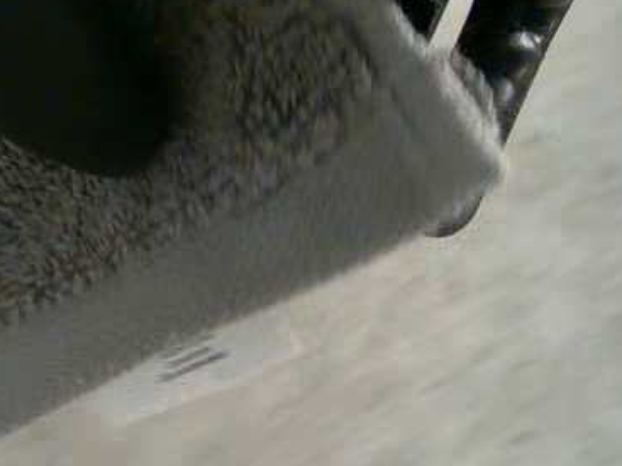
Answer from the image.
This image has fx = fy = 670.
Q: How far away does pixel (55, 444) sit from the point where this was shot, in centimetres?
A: Approx. 44.9 centimetres
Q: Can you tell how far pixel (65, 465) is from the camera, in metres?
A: Approx. 0.452 metres
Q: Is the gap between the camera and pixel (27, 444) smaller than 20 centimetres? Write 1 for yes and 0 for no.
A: 0
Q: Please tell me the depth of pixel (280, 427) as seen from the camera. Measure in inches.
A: Approx. 19.6 inches
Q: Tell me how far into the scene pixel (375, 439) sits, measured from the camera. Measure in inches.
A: Approx. 20.6 inches
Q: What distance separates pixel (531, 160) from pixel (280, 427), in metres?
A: Approx. 0.284 metres
